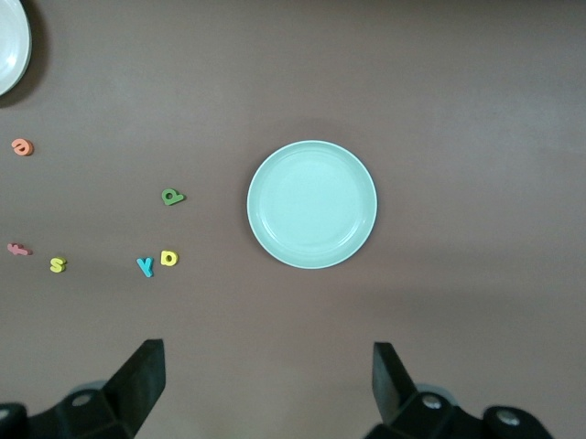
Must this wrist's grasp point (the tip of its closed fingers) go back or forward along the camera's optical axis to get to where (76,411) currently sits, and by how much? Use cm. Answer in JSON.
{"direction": "back", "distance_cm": 6.4}

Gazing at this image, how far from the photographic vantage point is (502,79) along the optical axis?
529 millimetres

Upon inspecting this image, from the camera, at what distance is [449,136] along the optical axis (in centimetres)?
54.4

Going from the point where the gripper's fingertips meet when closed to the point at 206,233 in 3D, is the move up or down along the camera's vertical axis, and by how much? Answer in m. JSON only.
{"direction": "up", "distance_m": 0.039}

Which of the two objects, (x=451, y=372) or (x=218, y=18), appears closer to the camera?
(x=218, y=18)

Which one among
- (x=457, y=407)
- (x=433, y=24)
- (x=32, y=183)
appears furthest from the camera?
(x=32, y=183)

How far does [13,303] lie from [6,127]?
0.293 meters

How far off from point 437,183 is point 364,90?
0.184 meters

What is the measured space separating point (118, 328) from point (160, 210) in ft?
0.732

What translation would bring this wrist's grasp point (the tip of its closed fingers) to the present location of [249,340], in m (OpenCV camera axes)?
(-0.067, 0.145, 0.441)

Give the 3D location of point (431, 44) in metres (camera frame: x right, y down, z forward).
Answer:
(0.203, -0.263, 0.523)

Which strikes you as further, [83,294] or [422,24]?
[83,294]

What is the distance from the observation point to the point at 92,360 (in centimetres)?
61.6

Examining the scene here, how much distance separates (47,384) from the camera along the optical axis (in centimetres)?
62.5

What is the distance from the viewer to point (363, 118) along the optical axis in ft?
1.777

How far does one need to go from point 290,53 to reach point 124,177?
324 mm

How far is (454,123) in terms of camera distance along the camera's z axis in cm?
54.1

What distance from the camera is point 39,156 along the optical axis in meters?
0.558

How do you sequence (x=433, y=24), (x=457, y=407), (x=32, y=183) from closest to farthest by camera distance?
(x=457, y=407) → (x=433, y=24) → (x=32, y=183)

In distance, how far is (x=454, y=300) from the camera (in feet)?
1.924

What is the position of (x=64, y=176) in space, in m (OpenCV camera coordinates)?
(-0.370, -0.072, 0.563)

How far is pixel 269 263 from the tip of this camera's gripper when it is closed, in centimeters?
41.9

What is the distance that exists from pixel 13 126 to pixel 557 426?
3.408 ft

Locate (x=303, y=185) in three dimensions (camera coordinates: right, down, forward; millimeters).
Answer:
(13, -56, 553)

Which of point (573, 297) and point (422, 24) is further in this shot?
point (573, 297)

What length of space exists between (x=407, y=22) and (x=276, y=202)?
33.1cm

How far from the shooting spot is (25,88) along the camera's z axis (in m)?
0.541
